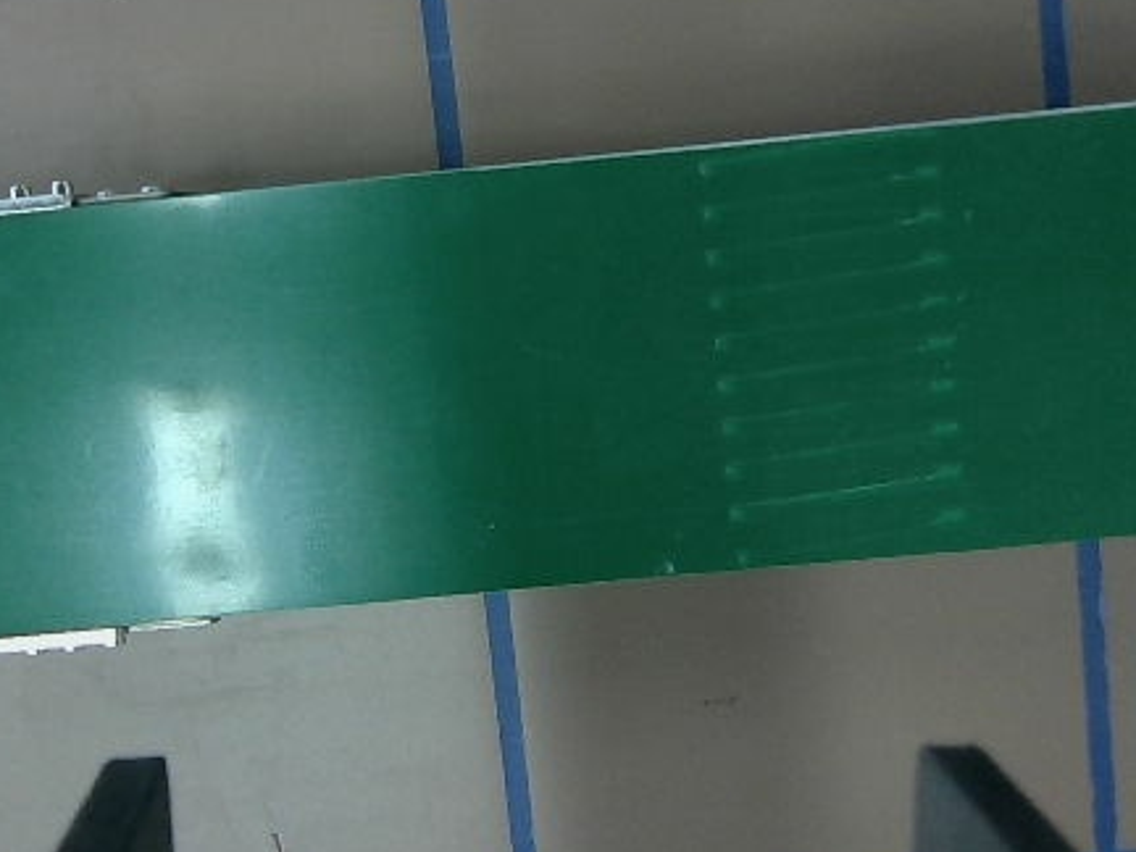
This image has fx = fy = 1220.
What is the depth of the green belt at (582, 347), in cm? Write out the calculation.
Real span ≈ 15.0 cm
Endpoints: (564, 162), (605, 579)
Apparent span = √((605 - 564)² + (579 - 162)²) = 419 px
Distance = focal length × real span / apparent span = 1220 × 15.0 / 419 = 43.7 cm
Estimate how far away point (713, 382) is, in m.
0.432
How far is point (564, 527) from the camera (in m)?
0.437
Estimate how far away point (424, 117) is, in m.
0.491
